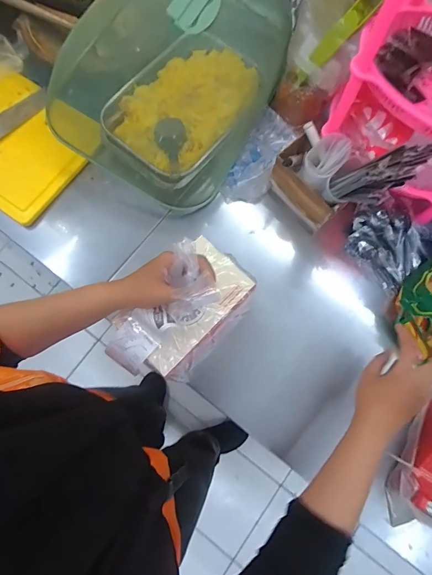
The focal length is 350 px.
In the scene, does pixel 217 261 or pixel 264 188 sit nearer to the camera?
pixel 217 261

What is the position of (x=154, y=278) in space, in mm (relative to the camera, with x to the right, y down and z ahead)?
(-74, -11, 422)

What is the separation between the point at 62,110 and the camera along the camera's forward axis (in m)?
0.637

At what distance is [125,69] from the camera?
0.655 m

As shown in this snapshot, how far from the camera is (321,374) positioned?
62.3 cm

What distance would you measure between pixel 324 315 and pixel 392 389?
0.767ft

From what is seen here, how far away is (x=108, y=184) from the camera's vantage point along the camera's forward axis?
0.680 m

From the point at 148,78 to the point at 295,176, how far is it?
1.150 ft

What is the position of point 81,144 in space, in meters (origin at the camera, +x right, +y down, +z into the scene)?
(-0.253, -0.269, 0.664)

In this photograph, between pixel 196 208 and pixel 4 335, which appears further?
pixel 196 208

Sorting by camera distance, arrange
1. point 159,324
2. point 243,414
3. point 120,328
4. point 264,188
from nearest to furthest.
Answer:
point 159,324, point 120,328, point 243,414, point 264,188

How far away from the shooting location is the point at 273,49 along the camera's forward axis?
32.19 inches

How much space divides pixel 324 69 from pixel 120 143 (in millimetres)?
368

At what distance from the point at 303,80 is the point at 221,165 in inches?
7.96

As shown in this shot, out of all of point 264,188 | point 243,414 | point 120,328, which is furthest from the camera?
point 264,188

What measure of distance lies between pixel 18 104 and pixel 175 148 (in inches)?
13.22

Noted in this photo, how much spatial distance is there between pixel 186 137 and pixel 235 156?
0.095 meters

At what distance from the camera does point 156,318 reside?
1.437ft

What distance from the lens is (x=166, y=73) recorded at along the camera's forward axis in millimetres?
670

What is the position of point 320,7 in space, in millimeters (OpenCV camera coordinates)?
(166, -446, 562)

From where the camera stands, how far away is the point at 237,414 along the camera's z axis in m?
0.572

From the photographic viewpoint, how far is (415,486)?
47.8 cm

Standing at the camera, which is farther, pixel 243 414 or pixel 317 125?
pixel 317 125
